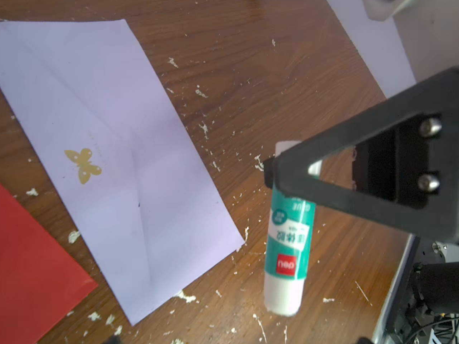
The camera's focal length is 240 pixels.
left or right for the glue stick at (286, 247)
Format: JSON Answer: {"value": "right"}
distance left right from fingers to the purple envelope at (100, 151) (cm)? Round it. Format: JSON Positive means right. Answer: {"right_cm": -10}
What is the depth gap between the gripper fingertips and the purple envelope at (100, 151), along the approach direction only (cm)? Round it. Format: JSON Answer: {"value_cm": 12}
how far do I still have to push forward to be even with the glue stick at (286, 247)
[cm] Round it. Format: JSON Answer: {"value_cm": 4}
